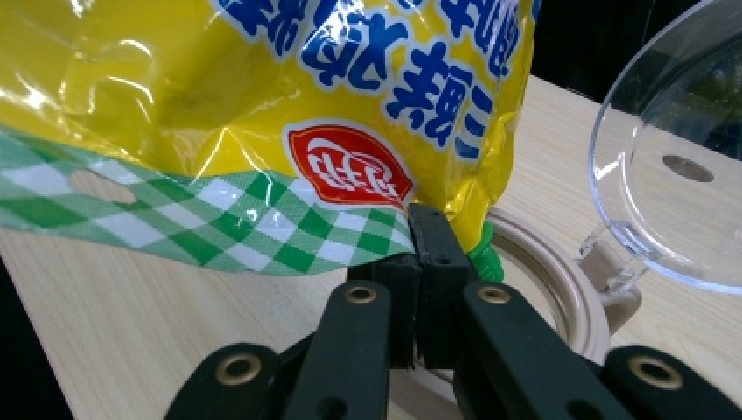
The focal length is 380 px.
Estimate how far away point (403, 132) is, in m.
0.099
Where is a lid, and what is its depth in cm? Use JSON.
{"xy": [665, 144], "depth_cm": 12.7}
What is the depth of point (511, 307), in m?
0.068
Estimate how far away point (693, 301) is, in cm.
25.8
